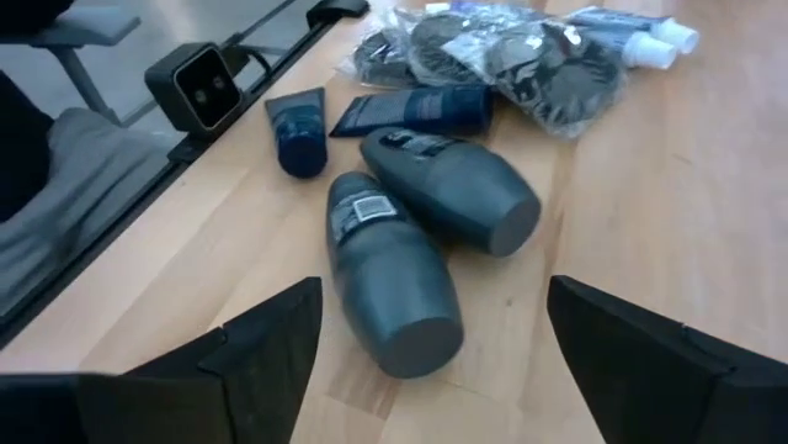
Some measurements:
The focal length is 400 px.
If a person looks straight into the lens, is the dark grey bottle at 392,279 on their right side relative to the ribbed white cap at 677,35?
yes
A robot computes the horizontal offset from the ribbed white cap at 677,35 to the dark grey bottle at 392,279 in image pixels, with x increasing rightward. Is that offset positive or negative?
negative
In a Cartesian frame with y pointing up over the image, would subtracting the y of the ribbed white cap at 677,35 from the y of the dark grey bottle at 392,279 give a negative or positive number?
negative
